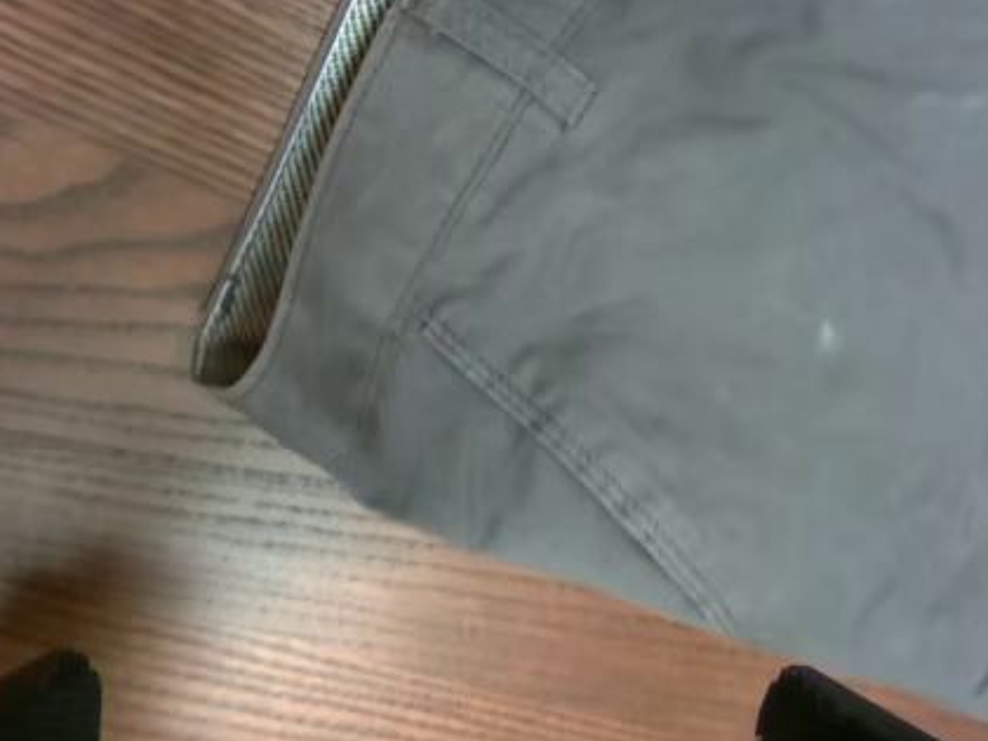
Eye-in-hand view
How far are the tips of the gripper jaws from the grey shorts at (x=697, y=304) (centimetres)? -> Estimated at 15.7 cm.
